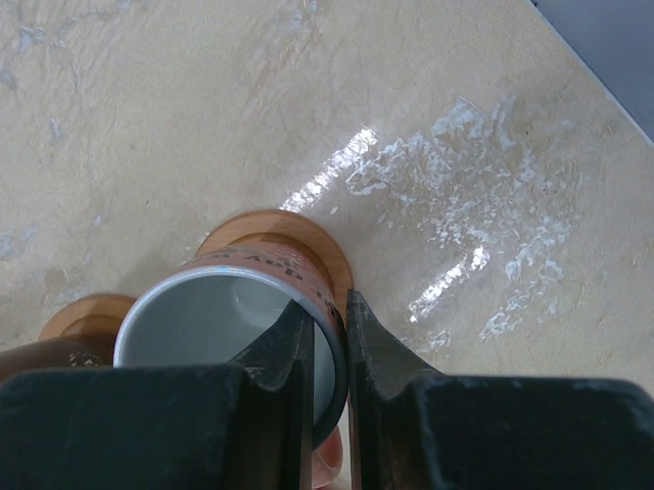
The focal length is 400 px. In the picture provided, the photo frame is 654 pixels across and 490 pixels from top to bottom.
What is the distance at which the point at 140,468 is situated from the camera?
0.029 m

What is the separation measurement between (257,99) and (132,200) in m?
0.087

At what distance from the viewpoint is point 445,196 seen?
8.12 inches

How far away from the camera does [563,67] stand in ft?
0.636

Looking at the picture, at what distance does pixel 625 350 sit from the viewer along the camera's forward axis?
21.2 cm

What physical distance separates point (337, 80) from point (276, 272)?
12.6 centimetres

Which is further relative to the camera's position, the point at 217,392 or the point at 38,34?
the point at 38,34

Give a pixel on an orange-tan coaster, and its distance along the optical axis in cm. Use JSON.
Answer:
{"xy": [276, 233], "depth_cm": 20.7}

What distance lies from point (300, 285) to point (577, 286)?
16.4cm

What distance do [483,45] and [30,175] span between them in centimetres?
24.9

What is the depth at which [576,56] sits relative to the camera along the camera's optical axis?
19.3cm

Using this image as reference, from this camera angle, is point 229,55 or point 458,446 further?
point 229,55

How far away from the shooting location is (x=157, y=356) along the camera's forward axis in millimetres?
130

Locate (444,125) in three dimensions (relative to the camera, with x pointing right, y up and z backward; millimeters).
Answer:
(55, 63, -201)

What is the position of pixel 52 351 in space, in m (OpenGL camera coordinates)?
(-0.124, -0.044, -0.175)

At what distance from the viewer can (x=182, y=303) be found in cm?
13.9

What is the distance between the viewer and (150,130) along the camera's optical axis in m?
0.211

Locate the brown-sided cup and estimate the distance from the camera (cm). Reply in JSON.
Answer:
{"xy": [230, 306], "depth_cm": 16.7}
